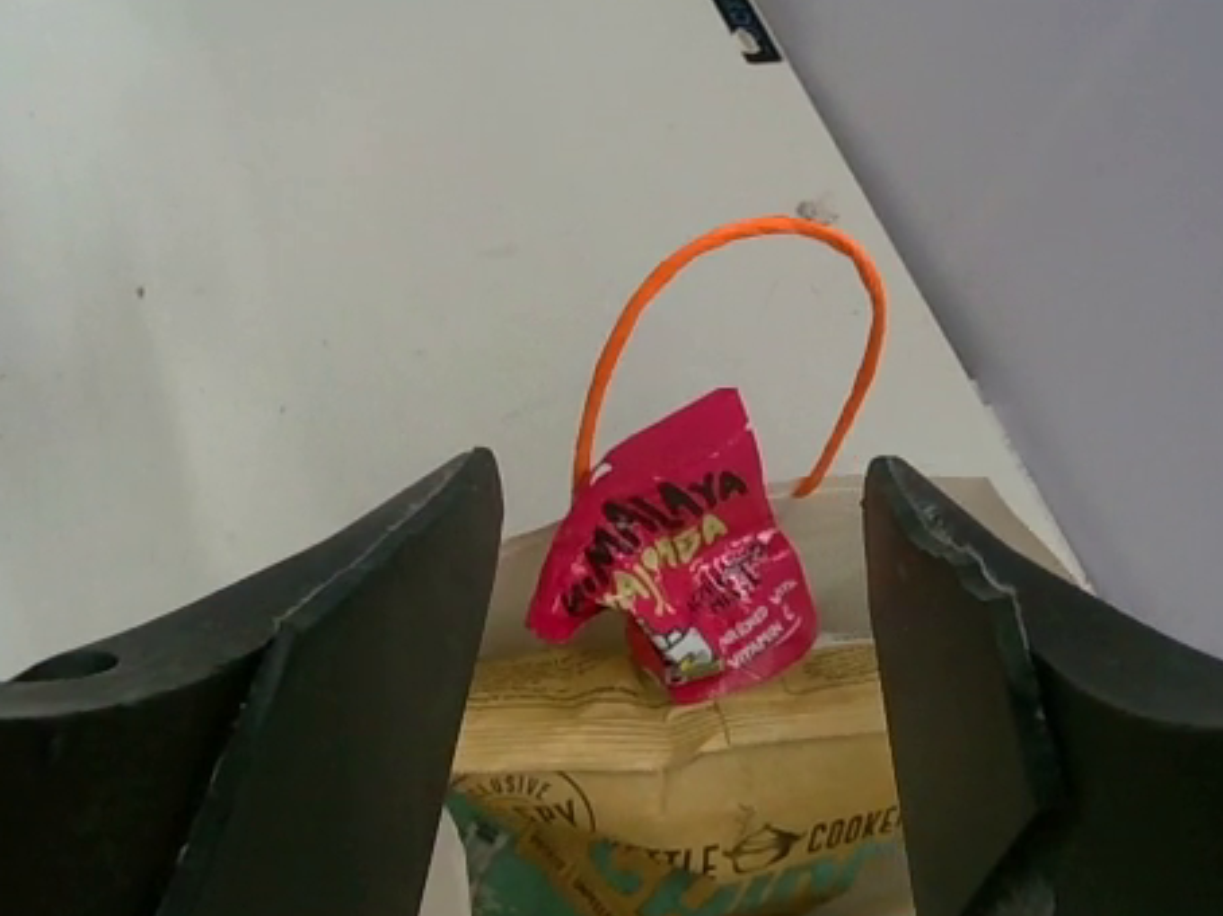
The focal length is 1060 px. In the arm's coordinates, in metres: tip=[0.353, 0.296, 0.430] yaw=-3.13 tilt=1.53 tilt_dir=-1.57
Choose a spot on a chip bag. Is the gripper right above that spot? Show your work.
Chip bag: pixel (672, 796)
Where the gripper would land: (493, 794)
Offset right in the picture ≈ 0.050 m
Offset up in the picture ≈ 0.005 m
Picture right, in the arm's axes = (cos(yaw), sin(yaw)) = (cos(-3.13), sin(-3.13)) = (-1.000, -0.012)
Picture up, in the arm's axes = (-sin(yaw), cos(yaw)) = (0.012, -1.000)
Move = offset right × picture right + offset up × picture up = 0.050 × (-1.000, -0.012) + 0.005 × (0.012, -1.000) = (-0.050, -0.006) m
Goal = tip + move = (0.353, 0.296) + (-0.050, -0.006) = (0.303, 0.290) m
Distance to move = √((-0.050)² + (-0.006)²) = 0.050 m
Lined up (within 0.02 m)? 0.050 ≥ 0.02, so no
